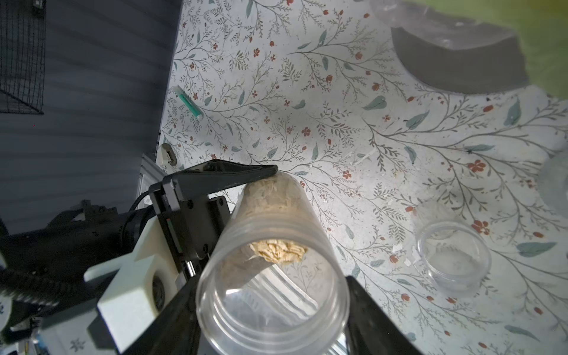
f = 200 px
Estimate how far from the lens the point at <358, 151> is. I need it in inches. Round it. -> Roughly 13 in from the viewpoint.
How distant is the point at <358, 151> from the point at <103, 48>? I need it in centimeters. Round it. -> Close to 63 cm.
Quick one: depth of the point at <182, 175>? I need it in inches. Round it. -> It's about 6 in away.
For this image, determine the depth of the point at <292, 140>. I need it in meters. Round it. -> Maybe 0.39 m.
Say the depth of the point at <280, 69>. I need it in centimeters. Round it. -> Looks like 40 cm.
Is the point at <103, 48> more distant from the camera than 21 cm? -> Yes
